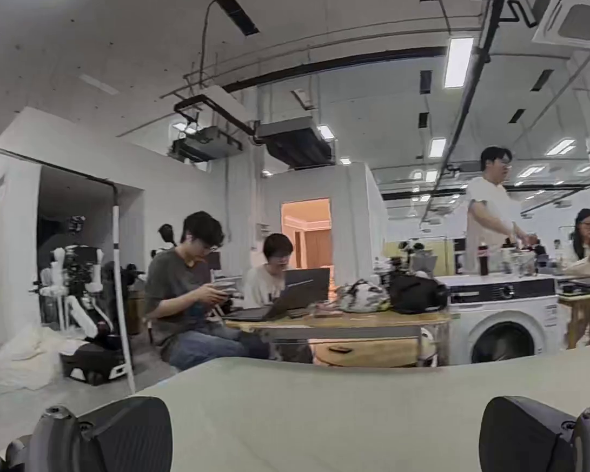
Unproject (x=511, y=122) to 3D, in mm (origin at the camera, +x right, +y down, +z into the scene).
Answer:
(6656, -3687, 7630)

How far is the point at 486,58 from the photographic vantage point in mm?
3235

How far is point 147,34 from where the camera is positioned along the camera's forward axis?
4632 millimetres

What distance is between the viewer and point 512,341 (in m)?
1.21

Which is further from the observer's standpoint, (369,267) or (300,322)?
(369,267)

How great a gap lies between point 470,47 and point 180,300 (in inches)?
155.98

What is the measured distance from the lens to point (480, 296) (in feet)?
4.14

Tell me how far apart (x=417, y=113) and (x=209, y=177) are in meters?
5.77

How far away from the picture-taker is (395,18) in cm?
448.4

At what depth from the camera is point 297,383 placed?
1.00 metres

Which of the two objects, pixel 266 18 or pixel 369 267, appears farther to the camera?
pixel 369 267

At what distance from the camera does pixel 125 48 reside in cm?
486.4

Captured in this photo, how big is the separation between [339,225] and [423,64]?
13.559ft

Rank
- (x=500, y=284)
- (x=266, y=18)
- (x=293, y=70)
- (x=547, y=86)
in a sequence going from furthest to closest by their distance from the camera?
(x=547, y=86) → (x=266, y=18) → (x=293, y=70) → (x=500, y=284)

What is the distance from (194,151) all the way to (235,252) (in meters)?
2.28

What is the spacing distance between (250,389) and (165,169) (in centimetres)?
520.4

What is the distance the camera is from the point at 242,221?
6517 millimetres

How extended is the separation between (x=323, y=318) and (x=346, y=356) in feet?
1.72

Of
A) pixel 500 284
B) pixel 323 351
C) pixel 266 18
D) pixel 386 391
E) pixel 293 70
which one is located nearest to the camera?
pixel 386 391

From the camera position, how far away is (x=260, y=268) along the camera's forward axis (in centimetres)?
225.6

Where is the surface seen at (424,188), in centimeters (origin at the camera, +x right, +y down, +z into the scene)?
(381.4, -145.7, 856.3)

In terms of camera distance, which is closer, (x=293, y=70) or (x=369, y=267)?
(x=293, y=70)

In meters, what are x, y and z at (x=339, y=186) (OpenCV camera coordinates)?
(0.960, -1.083, 6.560)
